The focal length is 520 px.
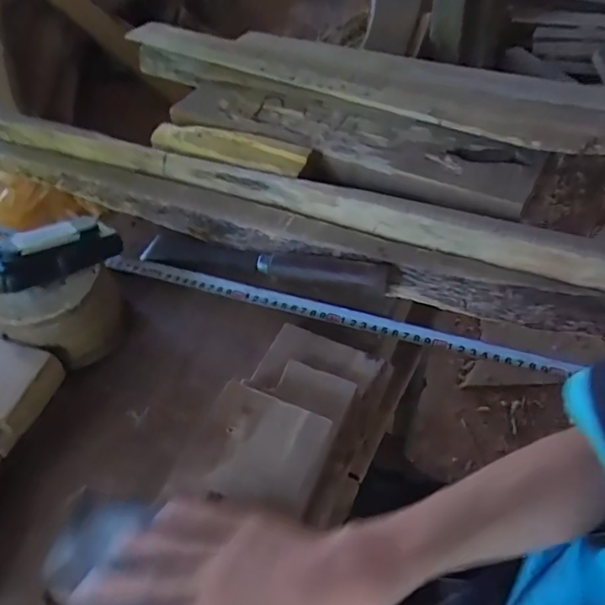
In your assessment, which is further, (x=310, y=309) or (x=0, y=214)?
(x=0, y=214)

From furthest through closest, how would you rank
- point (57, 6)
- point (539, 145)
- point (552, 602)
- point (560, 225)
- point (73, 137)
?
point (57, 6), point (560, 225), point (73, 137), point (539, 145), point (552, 602)

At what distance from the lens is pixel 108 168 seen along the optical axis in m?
0.63

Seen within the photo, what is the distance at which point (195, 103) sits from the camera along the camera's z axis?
65.5 centimetres

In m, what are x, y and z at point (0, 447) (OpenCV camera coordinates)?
(-0.238, 0.114, 0.411)

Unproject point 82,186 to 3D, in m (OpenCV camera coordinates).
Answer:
(-0.265, -0.140, 0.626)

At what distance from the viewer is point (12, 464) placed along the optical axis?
1.417 feet

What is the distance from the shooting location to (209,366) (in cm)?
46.4

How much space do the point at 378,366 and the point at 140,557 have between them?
0.22 metres

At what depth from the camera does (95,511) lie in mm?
342

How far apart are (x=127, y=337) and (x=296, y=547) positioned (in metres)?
0.28

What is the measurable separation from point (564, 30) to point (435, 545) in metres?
2.23

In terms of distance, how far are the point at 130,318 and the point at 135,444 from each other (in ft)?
0.44

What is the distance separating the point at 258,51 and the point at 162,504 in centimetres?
61.4

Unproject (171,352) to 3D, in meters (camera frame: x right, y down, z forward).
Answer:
(-0.120, 0.046, 0.476)

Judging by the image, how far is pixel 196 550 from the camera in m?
0.31

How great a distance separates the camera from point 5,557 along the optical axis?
14.70 inches

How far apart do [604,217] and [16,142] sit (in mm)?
1586

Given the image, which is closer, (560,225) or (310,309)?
(310,309)

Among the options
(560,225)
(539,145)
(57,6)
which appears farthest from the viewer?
(57,6)

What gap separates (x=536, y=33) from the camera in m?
2.01

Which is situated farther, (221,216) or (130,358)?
(221,216)

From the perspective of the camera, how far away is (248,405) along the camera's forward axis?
14.92 inches
